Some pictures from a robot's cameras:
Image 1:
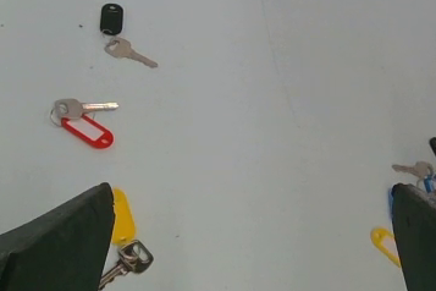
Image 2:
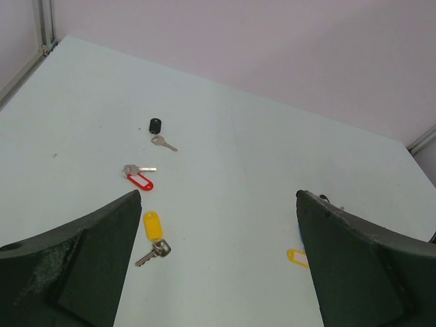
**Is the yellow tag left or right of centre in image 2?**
right

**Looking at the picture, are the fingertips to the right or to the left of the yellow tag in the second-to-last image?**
right

